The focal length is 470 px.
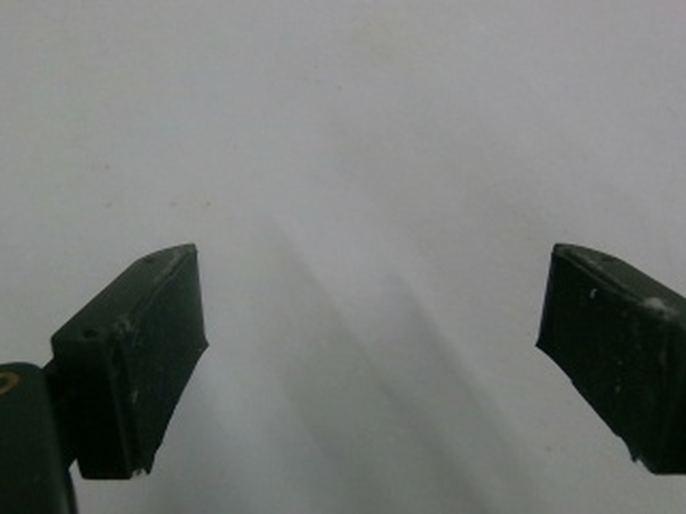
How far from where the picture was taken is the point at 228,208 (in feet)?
0.482

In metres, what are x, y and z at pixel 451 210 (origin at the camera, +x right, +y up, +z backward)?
(0.036, 0.015, -0.155)

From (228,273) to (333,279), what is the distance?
0.031 m

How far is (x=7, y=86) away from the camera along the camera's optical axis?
0.156 meters

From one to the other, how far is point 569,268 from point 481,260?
6.2 centimetres

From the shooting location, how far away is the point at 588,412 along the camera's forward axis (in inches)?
5.29

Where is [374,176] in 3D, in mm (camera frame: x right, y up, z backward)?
(10, 27, -157)

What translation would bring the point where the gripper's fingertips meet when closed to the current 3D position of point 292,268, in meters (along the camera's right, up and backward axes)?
(-0.025, 0.003, -0.029)

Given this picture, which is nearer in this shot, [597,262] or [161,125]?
[597,262]

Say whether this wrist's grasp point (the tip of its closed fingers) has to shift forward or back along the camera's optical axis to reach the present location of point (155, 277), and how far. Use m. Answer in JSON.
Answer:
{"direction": "back", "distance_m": 0.031}

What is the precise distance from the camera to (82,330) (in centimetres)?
6.5

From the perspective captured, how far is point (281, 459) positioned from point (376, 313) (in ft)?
0.156

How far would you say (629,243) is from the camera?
0.158 meters

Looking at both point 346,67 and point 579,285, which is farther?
point 346,67

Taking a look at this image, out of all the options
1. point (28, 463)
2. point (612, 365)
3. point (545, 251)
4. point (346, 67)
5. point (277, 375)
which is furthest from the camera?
point (346, 67)

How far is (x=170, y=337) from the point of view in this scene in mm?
83

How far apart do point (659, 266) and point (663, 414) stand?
0.109m

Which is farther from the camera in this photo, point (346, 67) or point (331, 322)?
point (346, 67)

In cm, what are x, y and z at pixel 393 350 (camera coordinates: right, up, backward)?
(1.5, -2.7, -13.5)

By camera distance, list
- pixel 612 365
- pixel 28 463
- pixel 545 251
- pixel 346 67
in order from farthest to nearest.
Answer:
pixel 346 67 → pixel 545 251 → pixel 612 365 → pixel 28 463

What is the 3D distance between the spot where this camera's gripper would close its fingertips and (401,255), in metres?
0.037

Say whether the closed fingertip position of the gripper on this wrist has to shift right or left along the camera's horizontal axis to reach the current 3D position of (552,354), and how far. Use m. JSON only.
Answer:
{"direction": "right", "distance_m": 0.033}

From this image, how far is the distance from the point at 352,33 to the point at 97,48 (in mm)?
93

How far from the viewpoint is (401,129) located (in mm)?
165

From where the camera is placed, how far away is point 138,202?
14.5 cm

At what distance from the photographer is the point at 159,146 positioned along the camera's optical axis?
0.153 metres
